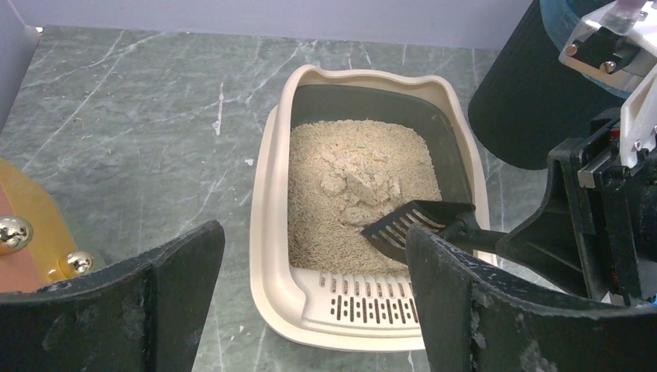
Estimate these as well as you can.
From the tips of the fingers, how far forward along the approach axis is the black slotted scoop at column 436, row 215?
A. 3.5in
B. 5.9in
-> B
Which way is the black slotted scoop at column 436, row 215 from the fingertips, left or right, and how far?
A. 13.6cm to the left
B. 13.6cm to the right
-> B
